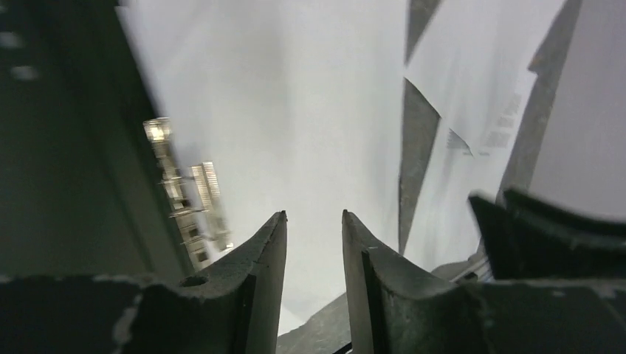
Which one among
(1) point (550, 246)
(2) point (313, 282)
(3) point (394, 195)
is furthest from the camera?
(3) point (394, 195)

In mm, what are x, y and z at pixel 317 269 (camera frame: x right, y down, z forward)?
(-1, 93, 325)

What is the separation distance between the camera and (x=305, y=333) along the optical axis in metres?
0.35

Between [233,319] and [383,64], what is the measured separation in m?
0.27

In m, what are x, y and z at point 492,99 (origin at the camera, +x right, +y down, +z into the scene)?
(0.226, -0.103, 0.413)

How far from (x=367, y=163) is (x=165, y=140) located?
184 millimetres

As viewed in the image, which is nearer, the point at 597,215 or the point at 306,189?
the point at 306,189

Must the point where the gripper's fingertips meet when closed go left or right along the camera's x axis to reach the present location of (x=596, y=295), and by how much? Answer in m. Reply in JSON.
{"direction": "right", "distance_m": 0.030}

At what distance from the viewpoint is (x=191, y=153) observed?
0.21 m

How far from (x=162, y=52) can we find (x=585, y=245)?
30.1cm

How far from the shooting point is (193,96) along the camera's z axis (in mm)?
201

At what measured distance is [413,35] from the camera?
297 millimetres

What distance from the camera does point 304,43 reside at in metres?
0.23

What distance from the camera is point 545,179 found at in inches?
23.84

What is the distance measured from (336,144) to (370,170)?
0.188ft

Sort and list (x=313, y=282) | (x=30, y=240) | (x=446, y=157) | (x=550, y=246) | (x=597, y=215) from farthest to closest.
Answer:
1. (x=597, y=215)
2. (x=446, y=157)
3. (x=313, y=282)
4. (x=550, y=246)
5. (x=30, y=240)

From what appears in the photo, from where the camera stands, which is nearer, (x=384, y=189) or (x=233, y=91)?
(x=233, y=91)

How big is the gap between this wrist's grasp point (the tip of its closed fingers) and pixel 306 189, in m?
0.13

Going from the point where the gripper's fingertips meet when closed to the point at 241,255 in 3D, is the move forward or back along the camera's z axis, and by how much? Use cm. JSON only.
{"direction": "back", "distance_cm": 5.7}

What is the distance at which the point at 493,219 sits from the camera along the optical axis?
0.27 m

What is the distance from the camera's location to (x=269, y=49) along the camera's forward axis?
0.723 feet

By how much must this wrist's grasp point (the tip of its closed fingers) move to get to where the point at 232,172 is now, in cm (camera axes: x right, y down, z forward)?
(-6.1, -2.3, 8.5)

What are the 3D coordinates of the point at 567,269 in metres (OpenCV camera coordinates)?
(0.179, 0.066, 0.227)

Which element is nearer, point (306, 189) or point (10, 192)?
point (10, 192)

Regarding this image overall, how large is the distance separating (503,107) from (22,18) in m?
0.49

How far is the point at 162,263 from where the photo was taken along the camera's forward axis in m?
0.23

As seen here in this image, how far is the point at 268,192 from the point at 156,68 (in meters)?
0.12
